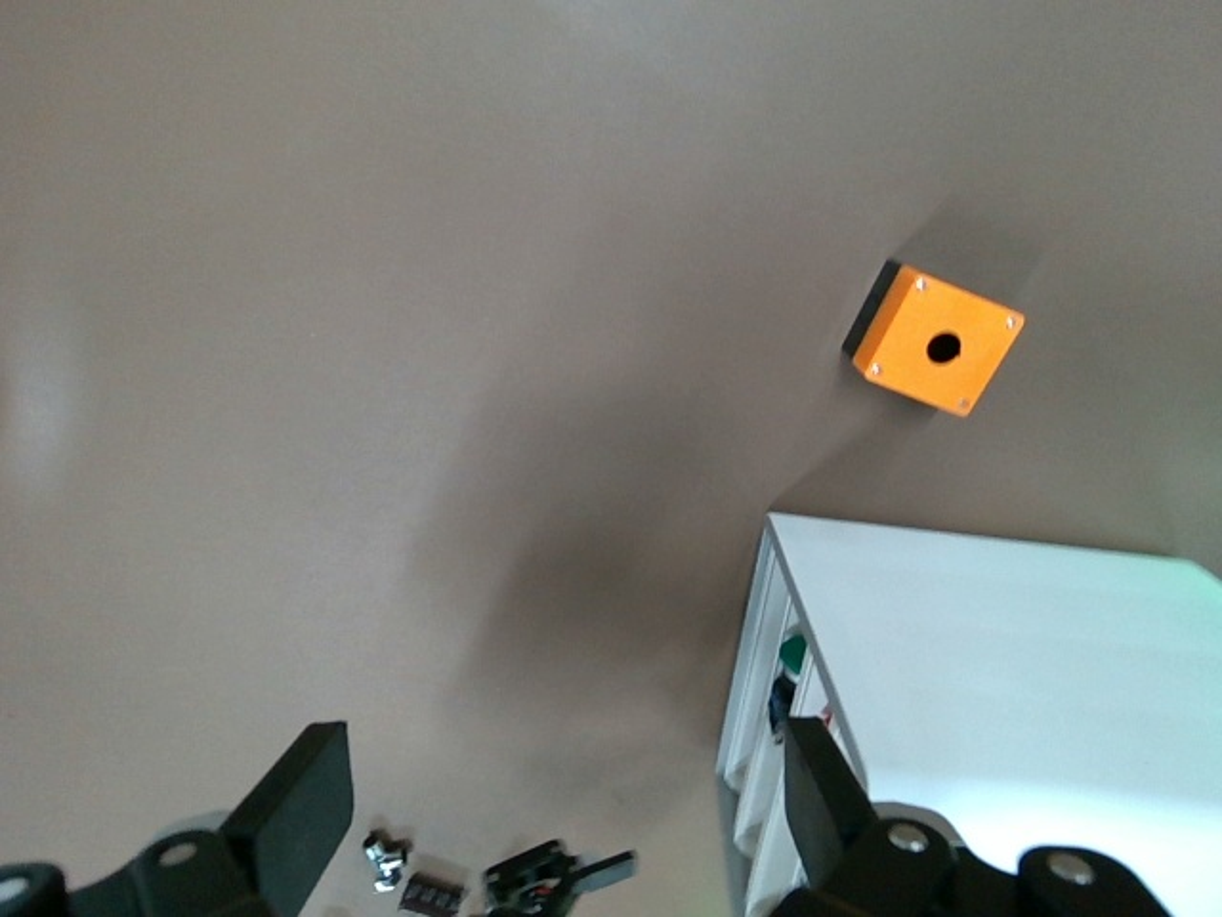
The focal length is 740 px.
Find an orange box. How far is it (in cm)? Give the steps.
Location: (927, 339)
Opposite edges: (907, 395), (954, 286)
Size in pixels = √((954 − 907)² + (395 − 286)²) = 119 px
True size ≈ 7.3 cm
Depth = focal length × true size ÷ size in pixels = 740 × 7.3 ÷ 119 = 45.4 cm
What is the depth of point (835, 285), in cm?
51.2
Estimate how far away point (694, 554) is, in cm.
60.8
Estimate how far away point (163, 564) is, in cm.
62.7
